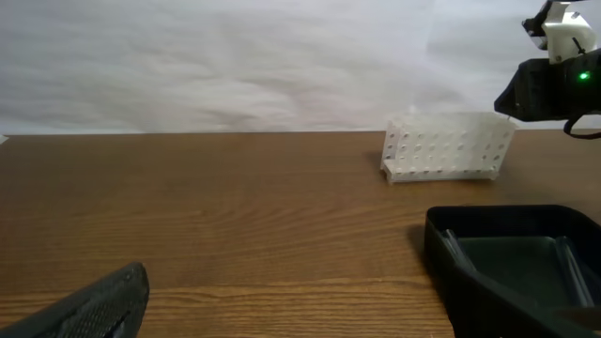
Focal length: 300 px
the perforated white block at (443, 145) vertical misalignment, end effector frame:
down by 9.3 cm
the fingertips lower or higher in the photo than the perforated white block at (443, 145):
lower
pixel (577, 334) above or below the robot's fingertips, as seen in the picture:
below
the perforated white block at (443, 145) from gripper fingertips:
42.3 cm
